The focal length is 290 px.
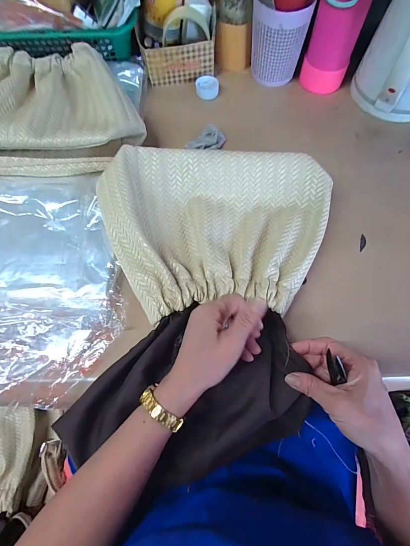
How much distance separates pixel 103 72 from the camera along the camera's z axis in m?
0.449

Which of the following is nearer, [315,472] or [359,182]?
[315,472]

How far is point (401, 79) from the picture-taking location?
1.417 ft

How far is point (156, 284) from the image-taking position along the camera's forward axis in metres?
0.354

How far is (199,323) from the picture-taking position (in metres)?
0.300

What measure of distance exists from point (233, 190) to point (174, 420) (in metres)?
0.307

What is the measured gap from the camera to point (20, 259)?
409 mm

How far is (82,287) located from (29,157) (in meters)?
0.225

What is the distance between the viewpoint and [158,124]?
0.523 m

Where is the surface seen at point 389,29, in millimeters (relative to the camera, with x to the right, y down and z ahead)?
(282, -371, 450)

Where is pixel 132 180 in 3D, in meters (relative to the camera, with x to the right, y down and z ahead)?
(-0.096, -0.122, 0.391)

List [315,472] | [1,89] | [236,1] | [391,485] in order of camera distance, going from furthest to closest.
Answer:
[236,1] > [1,89] > [315,472] > [391,485]

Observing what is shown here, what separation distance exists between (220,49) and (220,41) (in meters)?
0.013

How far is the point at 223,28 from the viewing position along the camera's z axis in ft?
1.740

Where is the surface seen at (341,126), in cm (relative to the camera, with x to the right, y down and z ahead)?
(23.6, -25.2, 50.5)

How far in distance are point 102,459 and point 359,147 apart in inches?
22.30

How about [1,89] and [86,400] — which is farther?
[1,89]

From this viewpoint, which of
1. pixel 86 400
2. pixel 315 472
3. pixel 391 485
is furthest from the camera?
pixel 315 472

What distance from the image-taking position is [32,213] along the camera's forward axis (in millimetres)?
432

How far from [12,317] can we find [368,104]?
660 mm

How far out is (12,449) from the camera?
1.860 feet

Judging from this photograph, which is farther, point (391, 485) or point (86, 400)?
point (86, 400)

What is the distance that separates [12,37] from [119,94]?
24.6 centimetres
